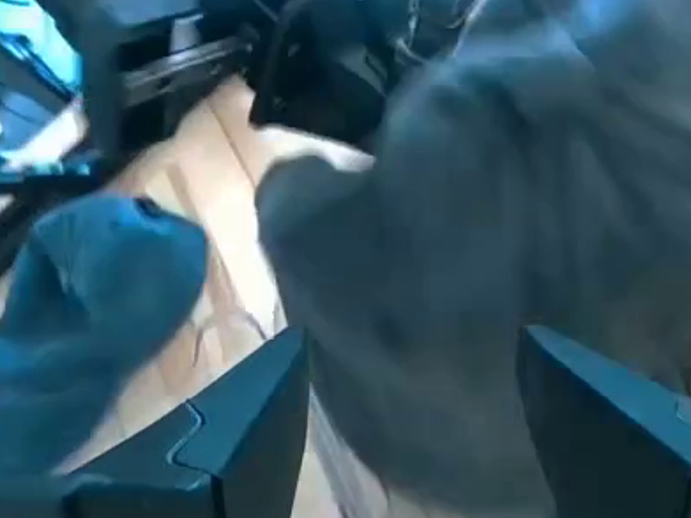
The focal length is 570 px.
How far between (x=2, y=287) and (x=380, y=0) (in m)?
0.58

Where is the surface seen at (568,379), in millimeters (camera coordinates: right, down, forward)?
(33, 18, 83)

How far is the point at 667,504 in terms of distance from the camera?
0.06 m

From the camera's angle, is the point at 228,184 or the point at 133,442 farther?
the point at 228,184

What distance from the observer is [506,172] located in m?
0.19

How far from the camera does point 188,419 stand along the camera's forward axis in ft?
0.23

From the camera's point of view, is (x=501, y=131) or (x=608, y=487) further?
(x=501, y=131)

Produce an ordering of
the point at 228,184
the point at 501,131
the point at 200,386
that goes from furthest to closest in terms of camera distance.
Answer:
the point at 228,184
the point at 200,386
the point at 501,131

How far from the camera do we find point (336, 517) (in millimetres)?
346

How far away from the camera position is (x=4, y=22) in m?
1.58

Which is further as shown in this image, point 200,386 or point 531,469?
point 200,386

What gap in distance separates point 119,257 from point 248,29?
28.7 centimetres

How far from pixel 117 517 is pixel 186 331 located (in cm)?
45.4

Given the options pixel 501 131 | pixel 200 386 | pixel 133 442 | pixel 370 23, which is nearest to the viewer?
pixel 133 442

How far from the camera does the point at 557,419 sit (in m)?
0.09

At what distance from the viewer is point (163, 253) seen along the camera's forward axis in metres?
0.46

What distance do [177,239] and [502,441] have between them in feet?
1.11

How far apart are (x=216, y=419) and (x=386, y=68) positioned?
0.18m

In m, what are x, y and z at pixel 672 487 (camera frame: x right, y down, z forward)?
(0.036, 0.025, 0.060)

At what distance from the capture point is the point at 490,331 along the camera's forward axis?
0.656 feet

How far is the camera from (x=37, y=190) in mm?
592

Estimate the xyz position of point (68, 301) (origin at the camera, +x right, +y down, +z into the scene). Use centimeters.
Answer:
(-21.7, 3.3, 45.8)

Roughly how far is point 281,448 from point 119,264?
15.76 inches
